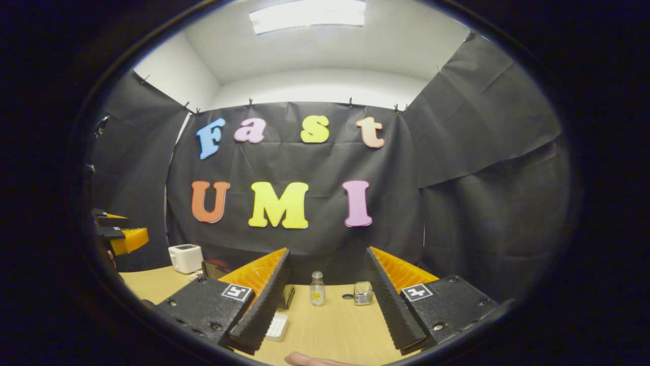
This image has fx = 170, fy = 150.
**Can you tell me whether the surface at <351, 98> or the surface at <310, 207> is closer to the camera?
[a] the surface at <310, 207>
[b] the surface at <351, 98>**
a

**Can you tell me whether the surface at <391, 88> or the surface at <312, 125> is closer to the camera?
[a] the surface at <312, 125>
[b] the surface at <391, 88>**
a

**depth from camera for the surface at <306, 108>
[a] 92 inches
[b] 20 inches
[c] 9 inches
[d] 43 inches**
d

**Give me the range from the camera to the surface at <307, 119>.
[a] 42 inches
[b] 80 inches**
a

